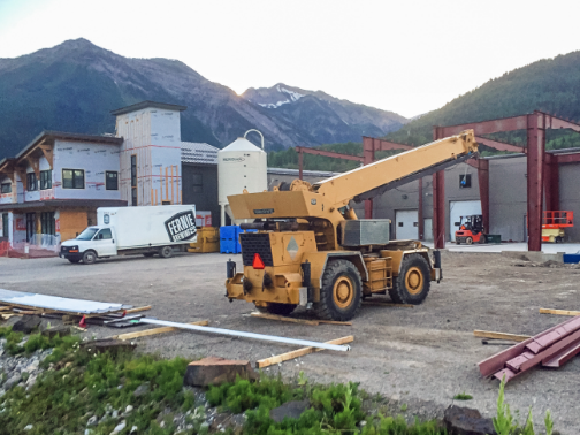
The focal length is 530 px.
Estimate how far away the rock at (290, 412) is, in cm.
516.6
